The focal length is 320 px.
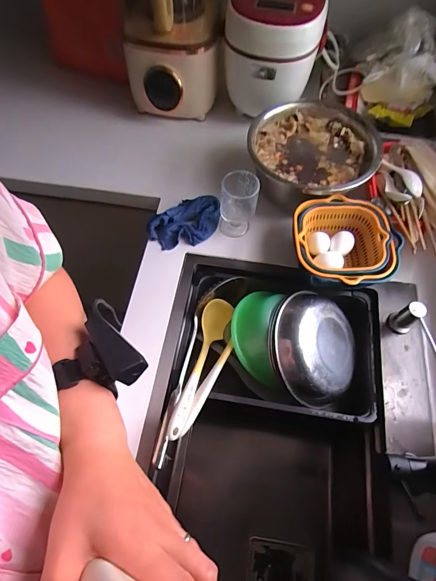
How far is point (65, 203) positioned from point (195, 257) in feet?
1.316

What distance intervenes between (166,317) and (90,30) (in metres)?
0.709

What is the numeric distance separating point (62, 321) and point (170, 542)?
0.705 feet

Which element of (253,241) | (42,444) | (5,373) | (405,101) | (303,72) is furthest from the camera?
(405,101)

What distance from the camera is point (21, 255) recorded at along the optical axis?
0.272m

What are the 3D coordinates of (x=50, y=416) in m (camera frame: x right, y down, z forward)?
(-0.130, 0.099, 0.234)

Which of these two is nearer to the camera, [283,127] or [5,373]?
[5,373]

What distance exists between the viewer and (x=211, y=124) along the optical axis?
896 millimetres

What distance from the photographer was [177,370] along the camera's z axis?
1.799 ft

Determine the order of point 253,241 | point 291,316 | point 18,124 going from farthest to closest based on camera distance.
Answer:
point 18,124
point 253,241
point 291,316

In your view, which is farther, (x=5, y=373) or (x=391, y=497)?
(x=391, y=497)

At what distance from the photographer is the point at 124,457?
254 mm

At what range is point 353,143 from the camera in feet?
2.306

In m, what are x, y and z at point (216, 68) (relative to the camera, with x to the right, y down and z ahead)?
(-0.006, -0.496, 0.793)

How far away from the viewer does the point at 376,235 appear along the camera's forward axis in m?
0.597

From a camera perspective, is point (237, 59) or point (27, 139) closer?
point (237, 59)

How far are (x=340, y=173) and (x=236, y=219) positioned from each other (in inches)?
8.94

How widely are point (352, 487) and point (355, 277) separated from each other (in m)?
0.579

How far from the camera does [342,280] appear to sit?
0.546 m

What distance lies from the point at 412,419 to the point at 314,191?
42.8 cm

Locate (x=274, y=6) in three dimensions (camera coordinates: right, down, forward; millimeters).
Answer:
(110, -557, 712)

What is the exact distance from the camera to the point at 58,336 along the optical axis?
0.975ft

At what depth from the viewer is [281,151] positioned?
0.697 meters
